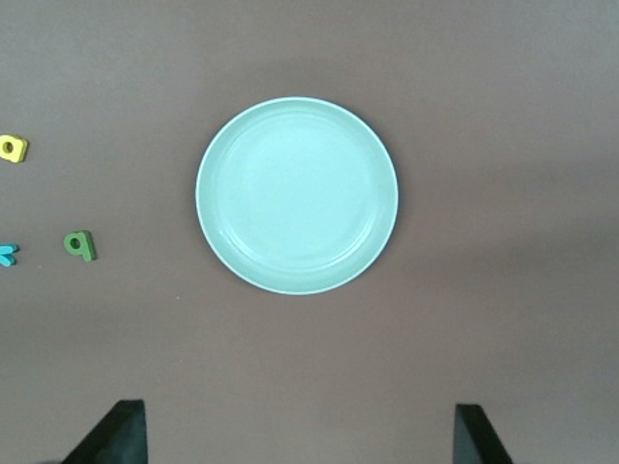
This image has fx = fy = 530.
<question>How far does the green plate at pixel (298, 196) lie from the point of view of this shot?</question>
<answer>53.7 cm.</answer>
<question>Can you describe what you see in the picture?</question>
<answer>A pale turquoise plate sits on a grey-brown surface, with small yellow, green and blue letter-shaped pieces to its left and two dark gripper fingers at the bottom edge.</answer>
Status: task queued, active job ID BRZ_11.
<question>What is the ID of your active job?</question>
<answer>The active job ID is BRZ_11.</answer>
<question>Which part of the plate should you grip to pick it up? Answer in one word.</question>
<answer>Rim</answer>
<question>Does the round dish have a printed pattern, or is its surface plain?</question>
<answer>Its surface is plain, with no printed pattern.</answer>
